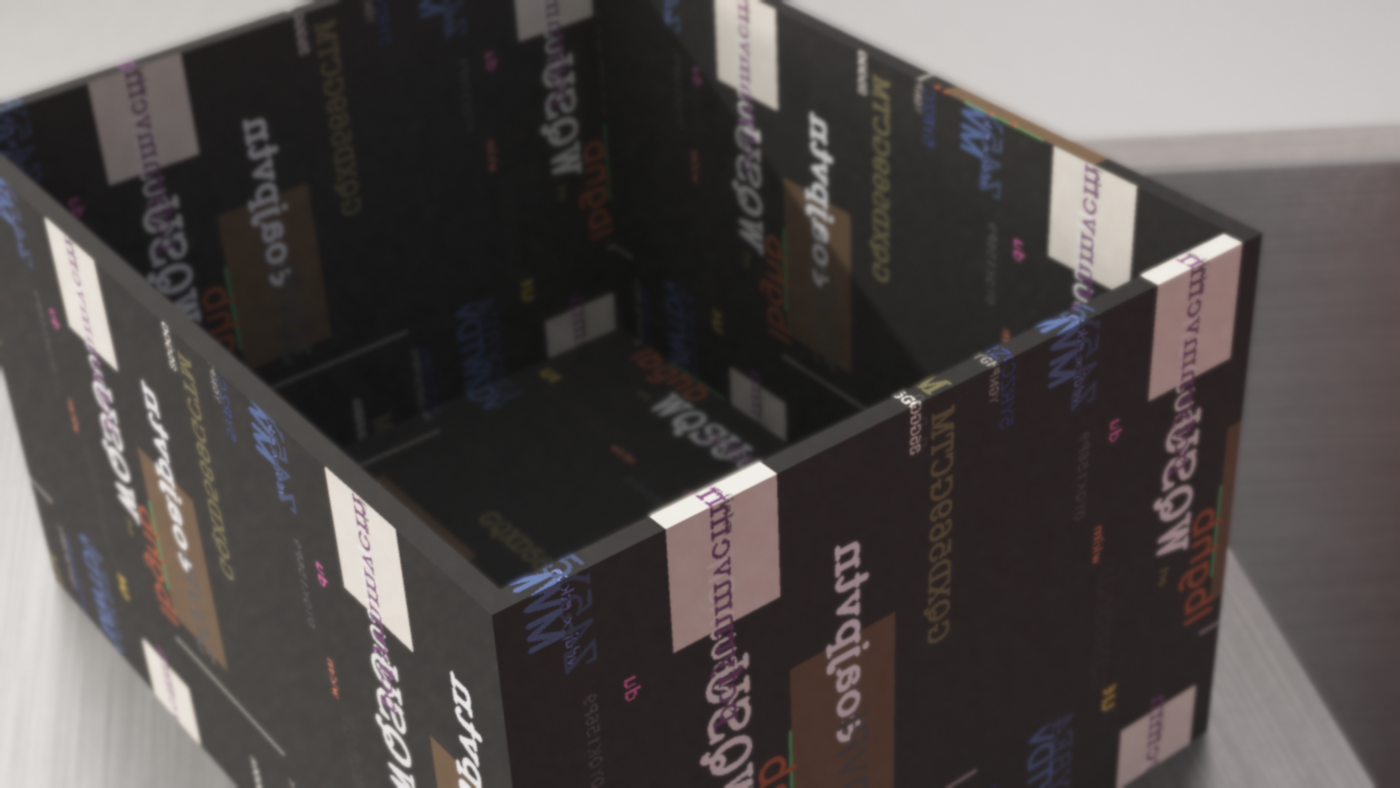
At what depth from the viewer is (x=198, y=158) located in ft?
1.028

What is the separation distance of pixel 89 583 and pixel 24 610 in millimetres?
16

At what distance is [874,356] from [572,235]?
0.212 feet

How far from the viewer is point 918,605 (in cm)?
24.3

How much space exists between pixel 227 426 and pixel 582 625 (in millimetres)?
54

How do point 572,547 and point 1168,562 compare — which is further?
point 572,547

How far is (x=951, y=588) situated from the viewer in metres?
0.246

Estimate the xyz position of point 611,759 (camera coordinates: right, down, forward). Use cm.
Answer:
(-0.9, 3.6, 22.3)

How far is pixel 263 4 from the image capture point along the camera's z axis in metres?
3.550

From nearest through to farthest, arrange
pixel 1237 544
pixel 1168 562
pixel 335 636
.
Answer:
pixel 335 636 → pixel 1168 562 → pixel 1237 544

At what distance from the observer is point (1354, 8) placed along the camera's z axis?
11.063 ft

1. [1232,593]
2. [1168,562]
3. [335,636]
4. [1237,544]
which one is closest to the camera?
[335,636]

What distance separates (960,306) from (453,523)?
0.276 ft

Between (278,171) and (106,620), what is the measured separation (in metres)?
0.067

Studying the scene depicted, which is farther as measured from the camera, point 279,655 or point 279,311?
point 279,311

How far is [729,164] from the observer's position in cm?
33.2

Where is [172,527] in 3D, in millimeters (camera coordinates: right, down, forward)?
(-63, 16, 274)

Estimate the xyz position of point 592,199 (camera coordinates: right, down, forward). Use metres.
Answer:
(-0.017, -0.031, 0.361)

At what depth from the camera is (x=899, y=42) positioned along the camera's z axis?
131.52 inches

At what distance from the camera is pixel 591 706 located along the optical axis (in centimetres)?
21.7

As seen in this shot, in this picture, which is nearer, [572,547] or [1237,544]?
[572,547]

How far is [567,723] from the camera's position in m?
0.216

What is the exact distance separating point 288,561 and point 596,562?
0.160 feet
